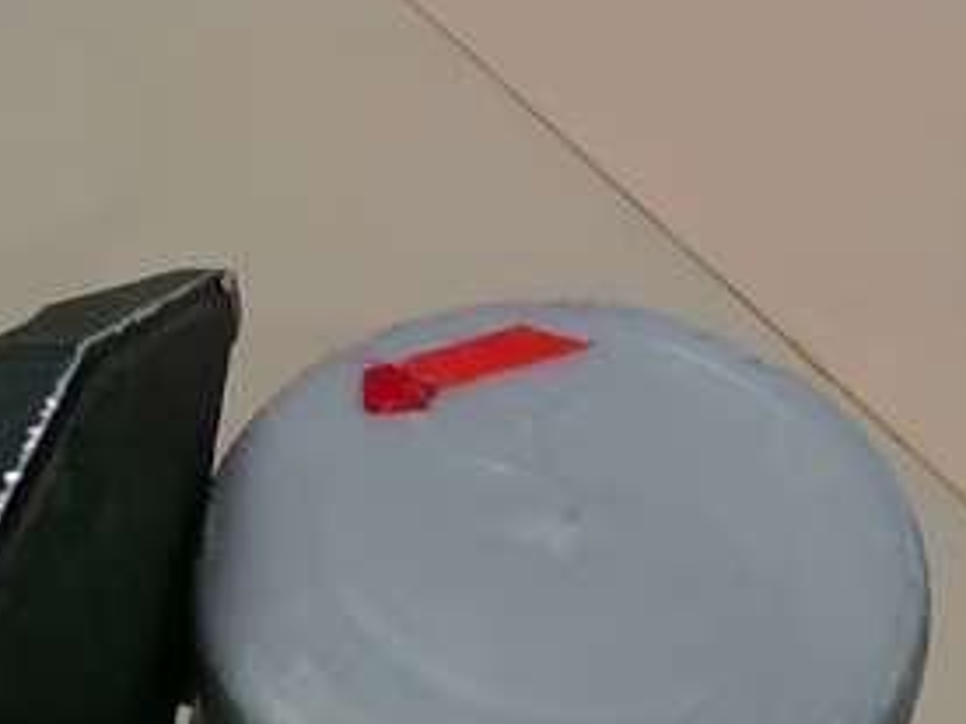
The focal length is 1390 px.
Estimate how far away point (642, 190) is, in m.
0.46
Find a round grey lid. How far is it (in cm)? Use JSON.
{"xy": [582, 613], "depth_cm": 7.7}
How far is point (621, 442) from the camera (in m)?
0.09
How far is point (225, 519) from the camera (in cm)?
8.3
